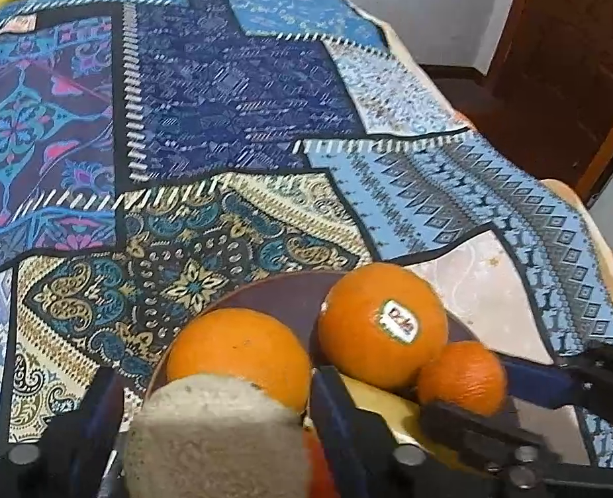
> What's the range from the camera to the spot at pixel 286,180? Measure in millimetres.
About 306 millimetres.
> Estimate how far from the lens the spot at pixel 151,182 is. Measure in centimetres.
The spot at pixel 151,182 sits about 27.6 centimetres away.
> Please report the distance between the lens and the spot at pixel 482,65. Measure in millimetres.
1961 millimetres.
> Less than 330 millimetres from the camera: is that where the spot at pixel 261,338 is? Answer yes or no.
Yes
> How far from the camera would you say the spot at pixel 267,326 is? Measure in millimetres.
Estimated at 174 millimetres.
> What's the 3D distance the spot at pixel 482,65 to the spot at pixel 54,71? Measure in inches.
approx 88.2 inches
